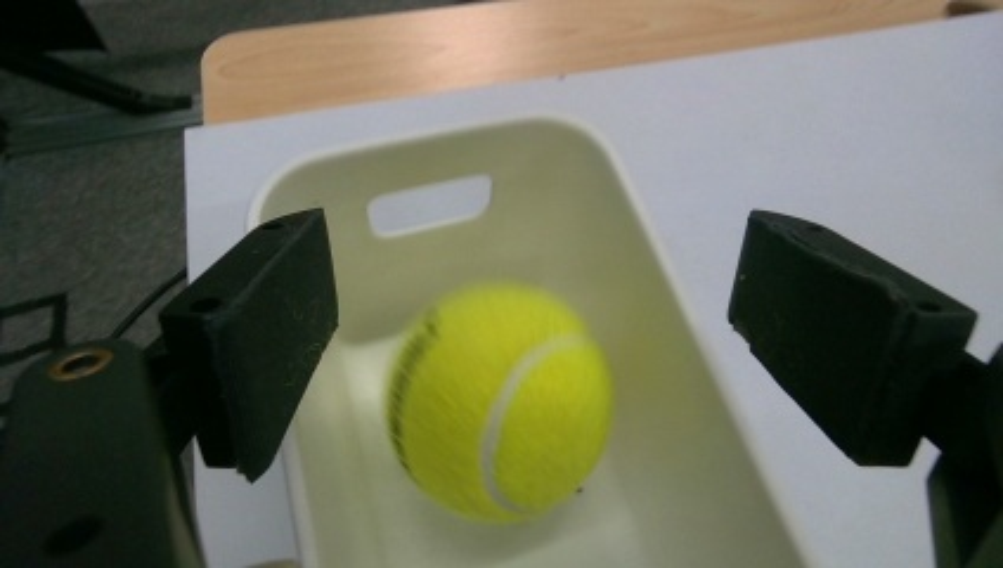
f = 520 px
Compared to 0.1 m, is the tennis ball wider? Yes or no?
No.
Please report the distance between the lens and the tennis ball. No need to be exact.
Around 0.14 m.
